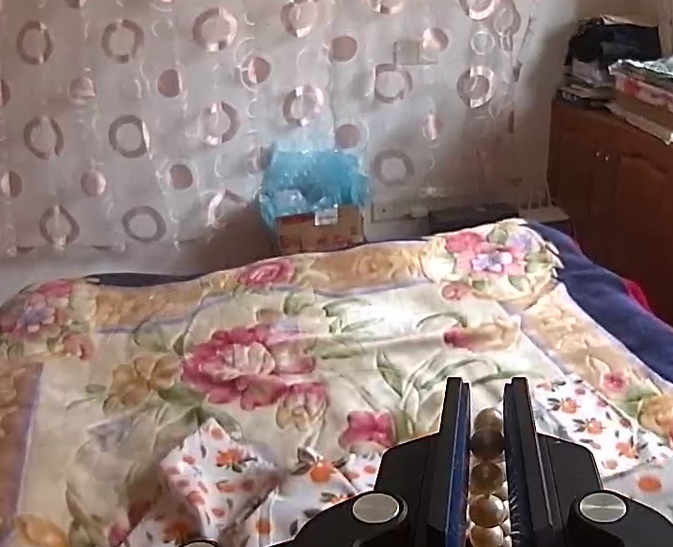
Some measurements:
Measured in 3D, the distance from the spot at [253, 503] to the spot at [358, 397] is 29.8 cm.
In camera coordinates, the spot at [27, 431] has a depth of 88.7 cm.
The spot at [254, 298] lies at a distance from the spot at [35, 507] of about 70.5 cm.
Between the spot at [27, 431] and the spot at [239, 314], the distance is 54.5 cm.
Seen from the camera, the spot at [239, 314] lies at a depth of 127.2 cm.
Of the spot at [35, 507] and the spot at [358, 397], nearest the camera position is the spot at [35, 507].
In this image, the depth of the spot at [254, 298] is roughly 131.6 cm.
